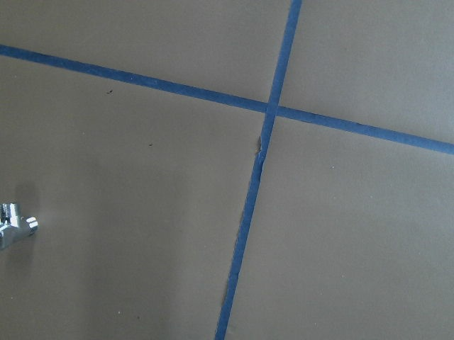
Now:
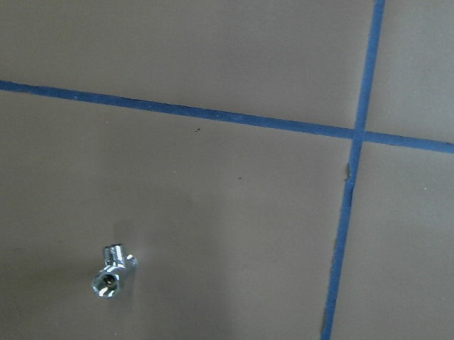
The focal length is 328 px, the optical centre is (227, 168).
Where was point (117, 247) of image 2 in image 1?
[11, 205]
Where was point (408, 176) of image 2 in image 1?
[318, 154]
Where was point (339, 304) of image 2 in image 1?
[242, 277]
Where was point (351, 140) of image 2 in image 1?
[264, 114]
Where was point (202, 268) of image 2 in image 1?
[106, 235]
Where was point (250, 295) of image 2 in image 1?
[153, 265]
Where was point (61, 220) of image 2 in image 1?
out of view
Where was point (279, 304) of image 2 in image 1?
[183, 275]
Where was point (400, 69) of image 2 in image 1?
[317, 46]
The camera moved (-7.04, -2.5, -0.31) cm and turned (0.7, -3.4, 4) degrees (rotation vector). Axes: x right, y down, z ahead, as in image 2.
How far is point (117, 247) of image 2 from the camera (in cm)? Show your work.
Match in image 1: (11, 205)
Lens distortion: small
With the camera's turn undone = (11, 205) rotated by (-0.7, 3.4, -4) degrees = (41, 221)
Disparity in x = 41 − 117 = -76 px
Pixels from centre = 41 − 227 = -186 px
Depth = (focal length × move right − pixels from centre × move ahead) / disparity = (328 × (-7.04) − (-186) × (-0.31)) / (-76) = (-2309.12 − 57.66) / (-76) = -2366.78 / (-76) = 31.1 cm
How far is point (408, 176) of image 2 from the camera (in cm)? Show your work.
Match in image 1: (318, 154)
Lens distortion: small
With the camera's turn undone = (318, 154) rotated by (-0.7, 3.4, -4) degrees = (338, 151)
Disparity in x = 338 − 408 = -70 px
Pixels from centre = 338 − 227 = 111 px
Depth = (focal length × move right − pixels from centre × move ahead) / disparity = (328 × (-7.04) − 111 × (-0.31)) / (-70) = (-2309.12 − (-34.41)) / (-70) = -2274.71 / (-70) = 32.5 cm
